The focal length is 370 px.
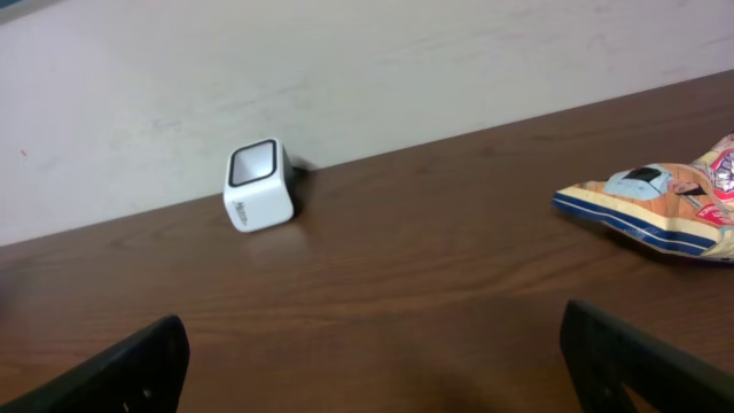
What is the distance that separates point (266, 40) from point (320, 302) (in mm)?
392

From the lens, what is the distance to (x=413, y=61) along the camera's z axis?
544 mm

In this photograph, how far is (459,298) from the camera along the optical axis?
1.048 feet

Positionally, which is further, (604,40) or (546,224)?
(604,40)

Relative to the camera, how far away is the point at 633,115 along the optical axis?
1.618ft

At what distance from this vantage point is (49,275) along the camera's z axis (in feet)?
1.98

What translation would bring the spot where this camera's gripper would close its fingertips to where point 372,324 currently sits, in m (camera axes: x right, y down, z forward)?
(0.008, 0.069, 0.229)

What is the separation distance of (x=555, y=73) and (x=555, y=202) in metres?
0.29

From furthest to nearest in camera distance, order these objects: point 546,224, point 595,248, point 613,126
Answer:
point 613,126 → point 546,224 → point 595,248

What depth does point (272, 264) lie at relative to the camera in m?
0.44

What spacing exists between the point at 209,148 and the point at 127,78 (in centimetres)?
16.0

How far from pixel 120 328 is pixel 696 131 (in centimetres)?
69.4

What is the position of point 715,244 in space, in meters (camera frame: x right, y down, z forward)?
(0.214, 0.024, 0.225)

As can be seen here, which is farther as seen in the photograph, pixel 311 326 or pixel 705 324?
pixel 311 326

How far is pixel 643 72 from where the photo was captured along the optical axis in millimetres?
530

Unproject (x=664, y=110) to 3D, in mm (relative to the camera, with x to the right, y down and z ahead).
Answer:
(391, -123, 478)

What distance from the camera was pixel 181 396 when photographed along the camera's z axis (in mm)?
316

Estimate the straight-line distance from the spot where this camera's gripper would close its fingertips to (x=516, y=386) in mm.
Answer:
199

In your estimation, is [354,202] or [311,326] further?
[354,202]

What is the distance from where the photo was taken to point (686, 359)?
0.06 m

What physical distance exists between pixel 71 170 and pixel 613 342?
85.1 cm

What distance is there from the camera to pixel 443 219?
1.387 feet

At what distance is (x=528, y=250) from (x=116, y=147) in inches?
26.71

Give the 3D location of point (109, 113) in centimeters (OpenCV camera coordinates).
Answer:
(-42.6, -15.4, 61.8)

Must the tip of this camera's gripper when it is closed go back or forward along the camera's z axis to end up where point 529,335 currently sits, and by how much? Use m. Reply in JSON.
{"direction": "forward", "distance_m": 0.177}

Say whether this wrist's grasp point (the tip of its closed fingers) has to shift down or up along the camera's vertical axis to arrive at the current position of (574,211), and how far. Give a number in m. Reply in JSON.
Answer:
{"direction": "up", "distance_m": 0.029}

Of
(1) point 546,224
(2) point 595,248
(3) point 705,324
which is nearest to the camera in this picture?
(3) point 705,324
